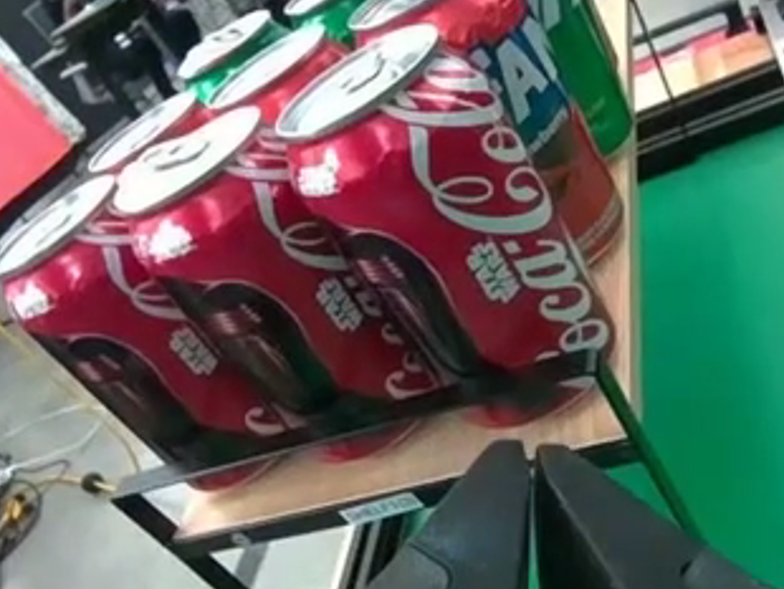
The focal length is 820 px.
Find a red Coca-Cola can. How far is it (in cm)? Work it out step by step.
Location: (410, 163)
Opposite edges: (359, 267), (534, 171)
Apparent size = sqrt((534 - 359)**2 + (267 - 171)**2) = 200 px
Actual size ~ 5.7 cm
Depth = focal length * actual size / apparent size = 820 * 5.7 / 200 = 23.4 cm
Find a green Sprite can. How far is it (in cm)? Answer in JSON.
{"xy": [236, 39], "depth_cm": 37.7}
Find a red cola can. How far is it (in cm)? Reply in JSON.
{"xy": [84, 299], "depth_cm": 27.1}
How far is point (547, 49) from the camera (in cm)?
28.8
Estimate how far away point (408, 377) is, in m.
0.284
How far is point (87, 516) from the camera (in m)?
2.450
